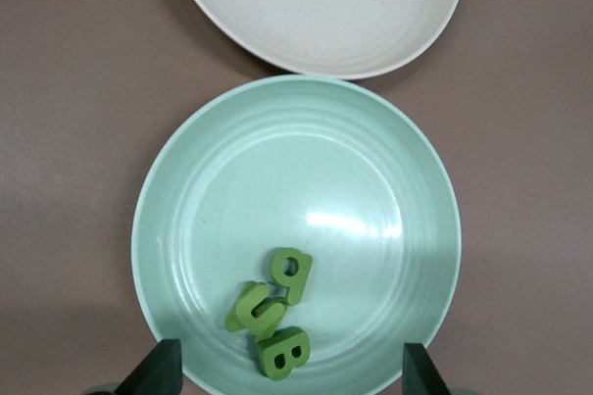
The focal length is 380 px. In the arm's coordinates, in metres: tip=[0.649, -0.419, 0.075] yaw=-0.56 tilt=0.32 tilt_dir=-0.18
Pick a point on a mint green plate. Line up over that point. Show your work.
Mint green plate: at (323, 165)
Where the gripper would land: (269, 327)
Error right in the picture: about 0.039 m
Error up in the picture: about 0.098 m
Picture right, in the arm's axes = (cos(yaw), sin(yaw)) = (cos(-0.56), sin(-0.56)) = (0.847, -0.531)
Picture up, in the arm's axes = (-sin(yaw), cos(yaw)) = (0.531, 0.847)
Move = error right * picture right + error up * picture up = 0.039 * (0.847, -0.531) + 0.098 * (0.531, 0.847) = (0.085, 0.062) m
Goal = tip + move = (0.649, -0.419) + (0.085, 0.062) = (0.734, -0.357) m
Length of the move = sqrt(0.085^2 + 0.062^2) = 0.105 m
Already lined up (within 0.02 m)? 0.105 >= 0.02, so no
